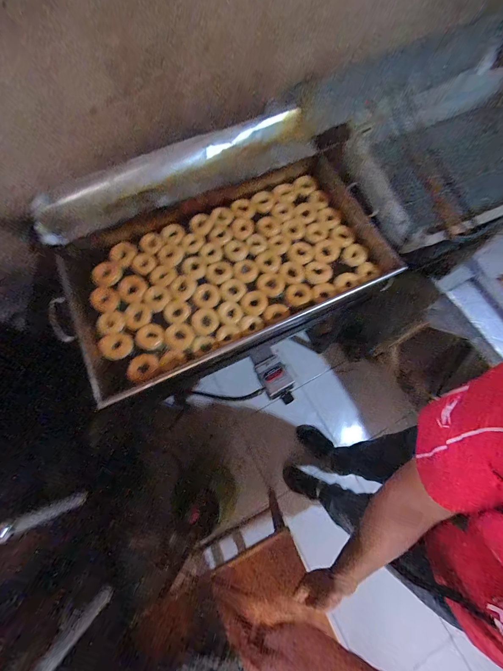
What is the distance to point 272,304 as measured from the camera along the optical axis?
2.488ft

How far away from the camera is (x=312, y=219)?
85.6cm

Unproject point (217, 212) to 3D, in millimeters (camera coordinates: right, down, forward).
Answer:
(-109, -399, 862)

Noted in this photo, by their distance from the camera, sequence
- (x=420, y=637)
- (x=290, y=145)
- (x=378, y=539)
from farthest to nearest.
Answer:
(x=290, y=145) > (x=420, y=637) > (x=378, y=539)

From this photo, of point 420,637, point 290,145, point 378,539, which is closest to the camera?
point 378,539

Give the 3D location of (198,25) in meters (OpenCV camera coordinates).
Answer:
(-0.113, -0.662, 0.568)

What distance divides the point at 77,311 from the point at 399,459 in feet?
4.75

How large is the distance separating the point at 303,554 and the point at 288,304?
112.9cm

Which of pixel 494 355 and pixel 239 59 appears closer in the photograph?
pixel 239 59

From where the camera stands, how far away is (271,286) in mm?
780

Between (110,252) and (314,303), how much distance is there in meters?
0.63

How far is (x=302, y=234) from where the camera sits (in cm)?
83.0

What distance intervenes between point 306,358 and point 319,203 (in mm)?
888

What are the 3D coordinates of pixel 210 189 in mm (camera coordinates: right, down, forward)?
(-130, -457, 836)

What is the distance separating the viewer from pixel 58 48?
1.932ft

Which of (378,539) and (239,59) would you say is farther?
(239,59)

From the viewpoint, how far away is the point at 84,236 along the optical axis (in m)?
0.78

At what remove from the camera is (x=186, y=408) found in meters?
1.32

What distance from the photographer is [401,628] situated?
0.60 metres

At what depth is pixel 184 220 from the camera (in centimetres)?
85.9

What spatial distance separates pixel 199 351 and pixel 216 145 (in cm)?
61.0

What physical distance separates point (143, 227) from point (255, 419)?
104.5 cm

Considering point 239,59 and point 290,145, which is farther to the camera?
point 290,145
